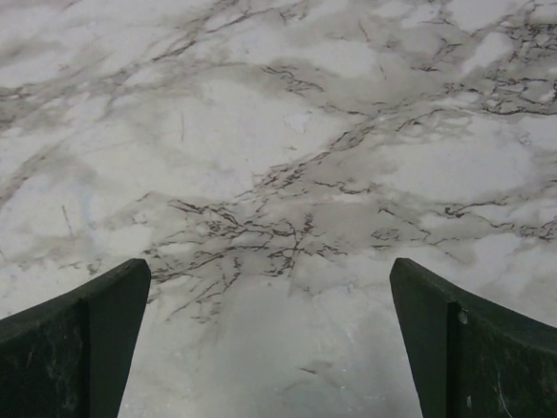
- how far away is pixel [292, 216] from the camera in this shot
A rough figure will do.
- 22 cm
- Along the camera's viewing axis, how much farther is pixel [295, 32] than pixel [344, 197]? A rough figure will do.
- 5 cm
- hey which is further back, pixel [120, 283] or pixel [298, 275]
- pixel [298, 275]
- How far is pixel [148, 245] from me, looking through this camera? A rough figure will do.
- 22 cm
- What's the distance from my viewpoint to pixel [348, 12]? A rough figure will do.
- 27 cm
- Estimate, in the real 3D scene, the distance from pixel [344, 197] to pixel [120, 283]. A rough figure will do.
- 13 cm
